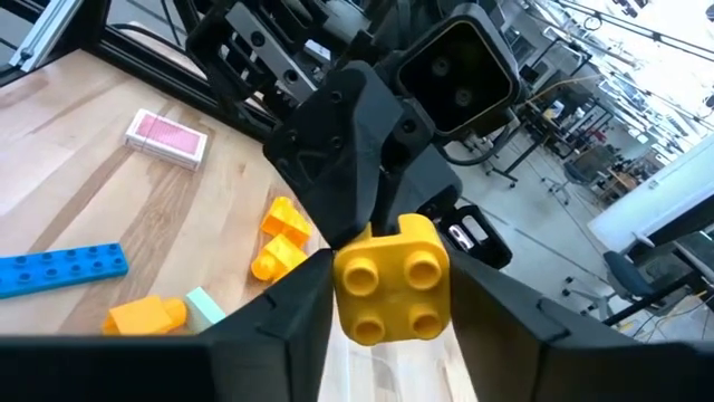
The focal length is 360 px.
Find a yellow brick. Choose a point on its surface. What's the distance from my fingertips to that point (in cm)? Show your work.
Where the fingertips would meet: pixel (392, 265), depth ≈ 10.9 cm
Yellow brick: pixel (392, 278), depth ≈ 9.9 cm
Forward = object depth − fingertip depth = 9.9 − 10.9 = -1.0 cm
Right of the fingertips ≈ -0.1 cm
Down from the fingertips ≈ 0.2 cm
Total distance = √(forward² + right² + down²) = √((-1.0)² + (-0.1)² + 0.2²) = 1.0 cm
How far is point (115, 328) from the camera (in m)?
0.281
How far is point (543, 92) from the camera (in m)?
4.812
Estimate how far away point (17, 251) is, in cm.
30.4
